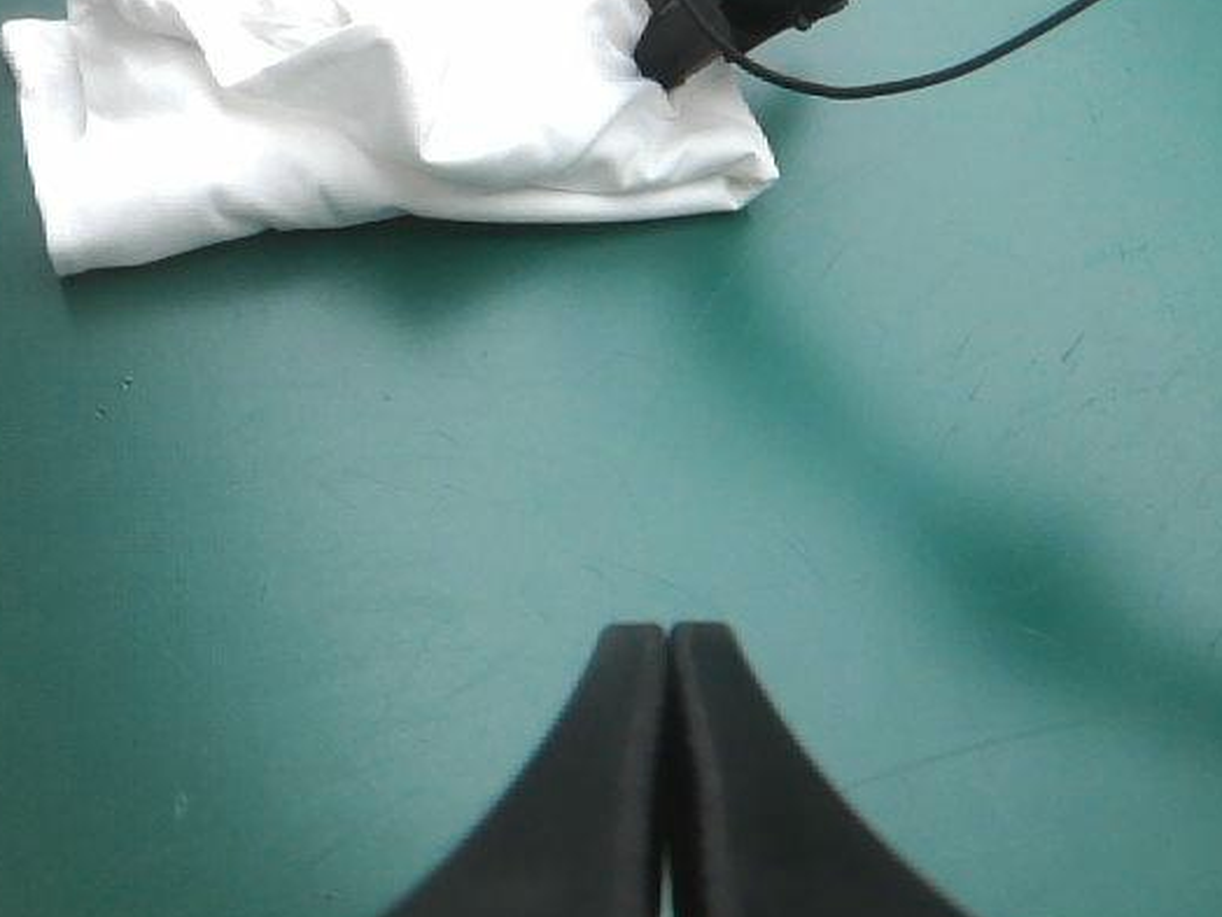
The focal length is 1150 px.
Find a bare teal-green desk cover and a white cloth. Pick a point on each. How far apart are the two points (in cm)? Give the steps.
Bare teal-green desk cover: at (1024, 423), depth: about 48.1 cm
White cloth: at (385, 61), depth: about 40.1 cm
Difference in the image plane: about 27.7 cm
Depth difference = 48.1 - 40.1 = 8.0 cm
Straight-line distance = sqrt(difference in the image plane^2 + depth difference^2) = sqrt(27.7^2 + 8.0^2) = 28.8 cm
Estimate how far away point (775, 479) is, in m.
0.44
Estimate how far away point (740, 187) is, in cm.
49.2
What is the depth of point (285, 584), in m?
0.39
